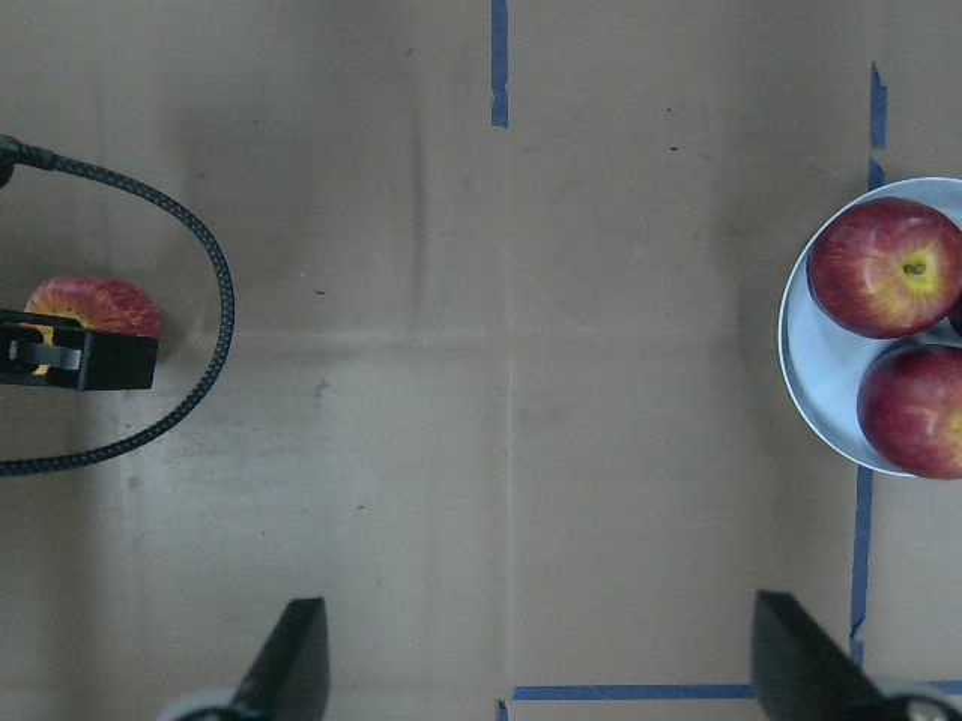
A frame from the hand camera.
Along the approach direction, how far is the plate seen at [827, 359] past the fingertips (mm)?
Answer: approx. 278 mm
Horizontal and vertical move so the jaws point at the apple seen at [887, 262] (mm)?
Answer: right 197 mm, up 89 mm
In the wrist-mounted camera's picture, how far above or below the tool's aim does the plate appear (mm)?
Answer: up 31 mm
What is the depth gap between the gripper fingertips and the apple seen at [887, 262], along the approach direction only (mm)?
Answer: approx. 216 mm
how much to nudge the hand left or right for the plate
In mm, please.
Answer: right 198 mm
